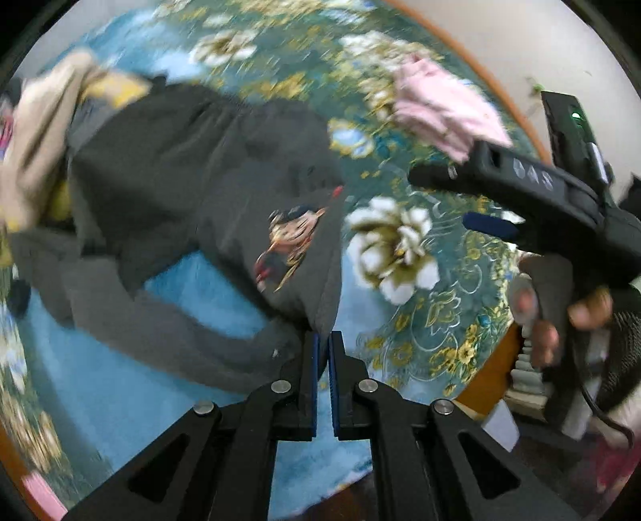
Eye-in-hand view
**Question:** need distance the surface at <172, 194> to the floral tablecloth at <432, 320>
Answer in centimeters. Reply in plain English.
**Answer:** A straight line from the surface at <172, 194> to the floral tablecloth at <432, 320> would be 40.3 cm long.

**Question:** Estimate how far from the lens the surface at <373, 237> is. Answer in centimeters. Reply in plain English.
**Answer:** The surface at <373, 237> has a depth from the camera of 33.9 cm.

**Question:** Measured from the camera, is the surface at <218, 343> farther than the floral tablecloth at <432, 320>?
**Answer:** Nope

